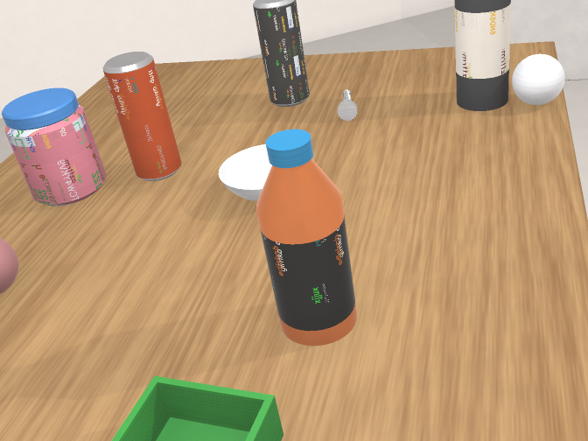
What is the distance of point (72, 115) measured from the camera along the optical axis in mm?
714

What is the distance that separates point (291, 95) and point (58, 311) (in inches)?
16.53

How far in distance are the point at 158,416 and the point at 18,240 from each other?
0.33 metres

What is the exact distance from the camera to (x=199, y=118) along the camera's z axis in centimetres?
89.1

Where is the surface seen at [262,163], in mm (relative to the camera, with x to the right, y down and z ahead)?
(-34, -62, 730)

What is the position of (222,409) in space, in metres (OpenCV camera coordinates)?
(-0.046, 0.122, 0.438)

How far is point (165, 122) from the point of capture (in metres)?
0.74

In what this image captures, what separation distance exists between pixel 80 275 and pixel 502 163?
1.393ft

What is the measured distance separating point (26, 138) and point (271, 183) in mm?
360

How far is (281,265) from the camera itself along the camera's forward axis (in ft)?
1.54

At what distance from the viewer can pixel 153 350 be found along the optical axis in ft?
1.73

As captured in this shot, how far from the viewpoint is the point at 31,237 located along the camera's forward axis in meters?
0.70

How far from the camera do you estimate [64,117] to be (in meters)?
0.70

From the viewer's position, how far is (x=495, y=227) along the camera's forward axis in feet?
1.95

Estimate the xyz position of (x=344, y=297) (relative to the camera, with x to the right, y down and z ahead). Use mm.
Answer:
(36, 56, 491)

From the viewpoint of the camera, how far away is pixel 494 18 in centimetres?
72.8

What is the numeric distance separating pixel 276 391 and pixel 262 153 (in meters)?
0.32
